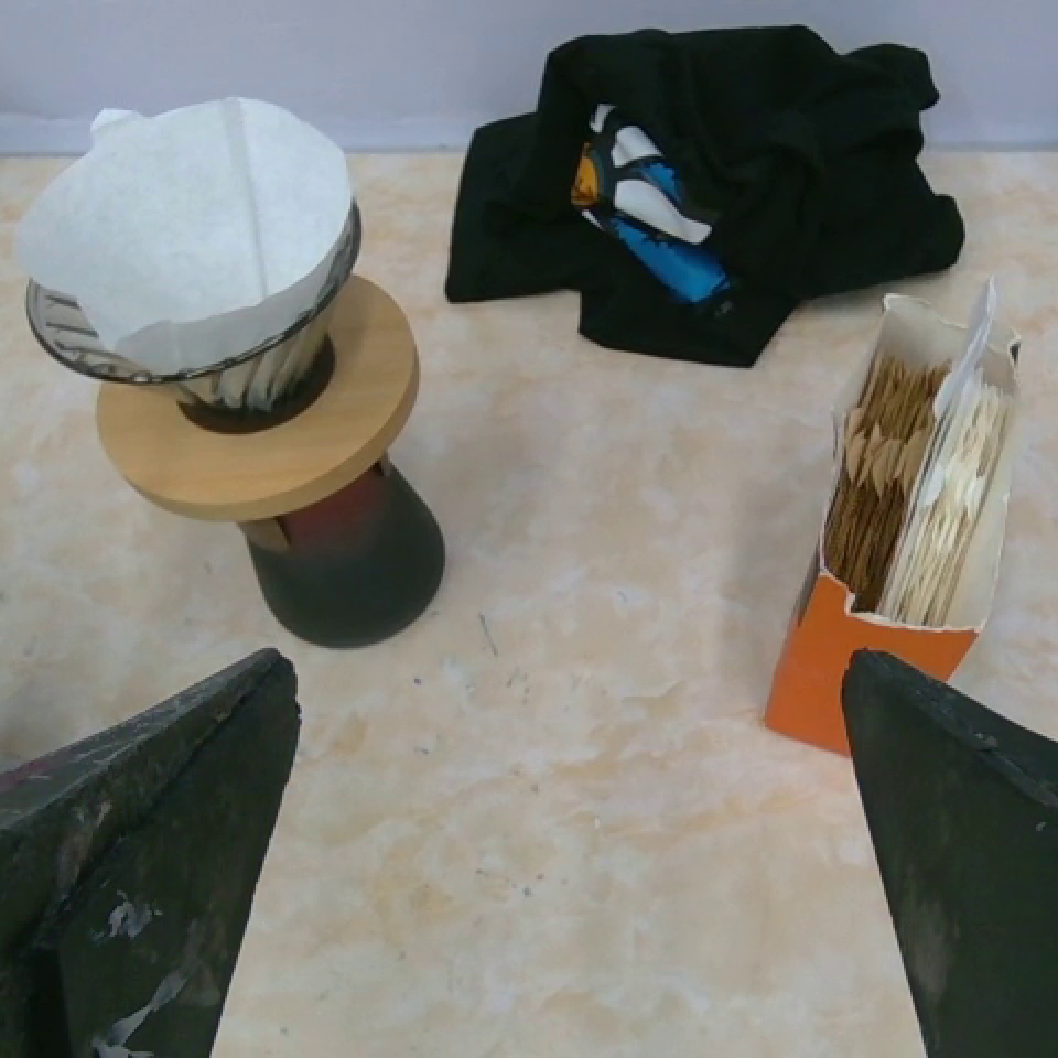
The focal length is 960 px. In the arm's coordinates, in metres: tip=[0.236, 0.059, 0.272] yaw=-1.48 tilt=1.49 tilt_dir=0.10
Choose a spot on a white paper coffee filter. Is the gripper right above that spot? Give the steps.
White paper coffee filter: pixel (181, 230)
Spot straight below the gripper: (635, 993)
Error right in the image: about -0.147 m
Error up in the image: about 0.211 m
Image right, in the arm's axes = (cos(yaw), sin(yaw)) = (cos(-1.48), sin(-1.48)) = (0.091, -0.996)
Image up, in the arm's axes = (-sin(yaw), cos(yaw)) = (0.996, 0.091)
Move = error right * image right + error up * image up = -0.147 * (0.091, -0.996) + 0.211 * (0.996, 0.091) = (0.197, 0.166) m
New position = tip + move = (0.236, 0.059) + (0.197, 0.166) = (0.433, 0.225) m
Distance to move = sqrt(0.197^2 + 0.166^2) = 0.258 m
Lined up (within 0.02 m)? 0.258 >= 0.02, so no
